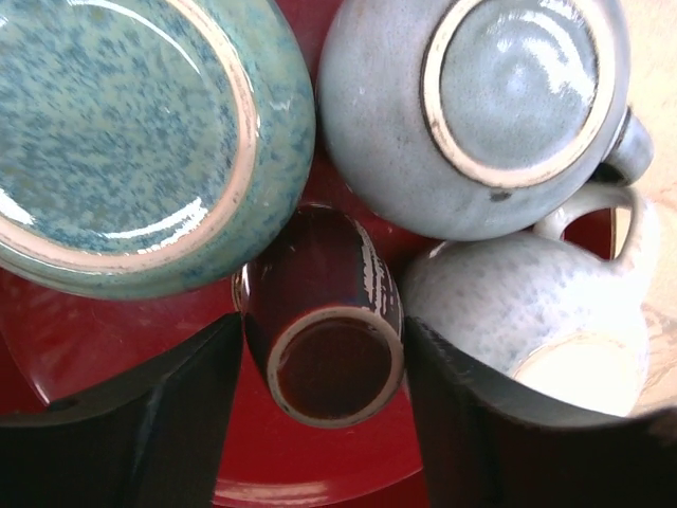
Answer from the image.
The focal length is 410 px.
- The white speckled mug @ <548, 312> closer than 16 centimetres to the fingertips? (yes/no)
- Yes
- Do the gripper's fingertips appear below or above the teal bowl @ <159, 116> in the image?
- Below.
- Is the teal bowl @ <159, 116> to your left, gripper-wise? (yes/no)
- Yes
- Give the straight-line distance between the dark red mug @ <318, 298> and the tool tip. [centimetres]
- Roughly 4.3 centimetres.
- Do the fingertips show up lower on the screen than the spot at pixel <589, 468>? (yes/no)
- No.
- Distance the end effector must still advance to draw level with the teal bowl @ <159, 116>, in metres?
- 0.006 metres forward.
